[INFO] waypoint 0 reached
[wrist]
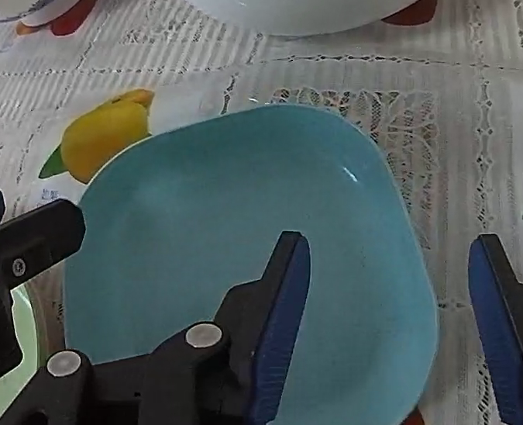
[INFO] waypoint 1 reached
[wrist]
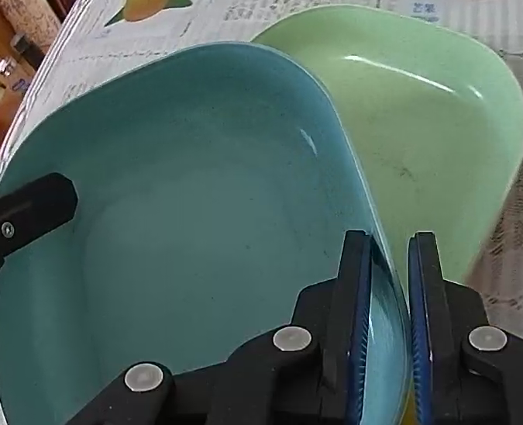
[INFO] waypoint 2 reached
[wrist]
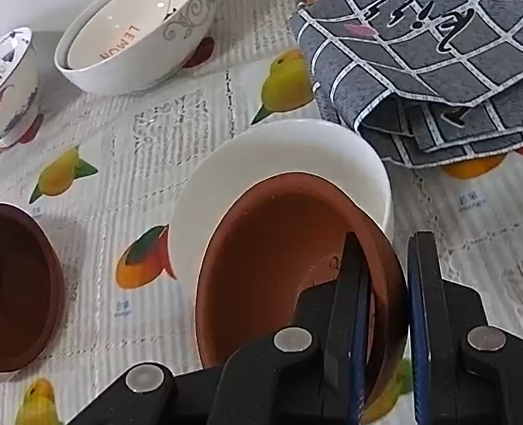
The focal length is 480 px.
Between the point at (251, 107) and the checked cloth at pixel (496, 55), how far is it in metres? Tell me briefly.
Best guess: 0.199m.
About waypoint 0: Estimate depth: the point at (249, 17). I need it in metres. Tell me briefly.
About 0.220m.
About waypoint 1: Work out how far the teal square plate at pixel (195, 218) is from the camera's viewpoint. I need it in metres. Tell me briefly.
Looks like 0.160m.
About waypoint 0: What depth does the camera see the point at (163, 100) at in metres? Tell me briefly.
Somewhere near 0.246m.
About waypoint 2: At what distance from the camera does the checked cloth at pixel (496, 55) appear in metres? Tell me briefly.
0.275m or so.
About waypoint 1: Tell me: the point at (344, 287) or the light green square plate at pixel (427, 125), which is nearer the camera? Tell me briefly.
The point at (344, 287) is the nearer one.
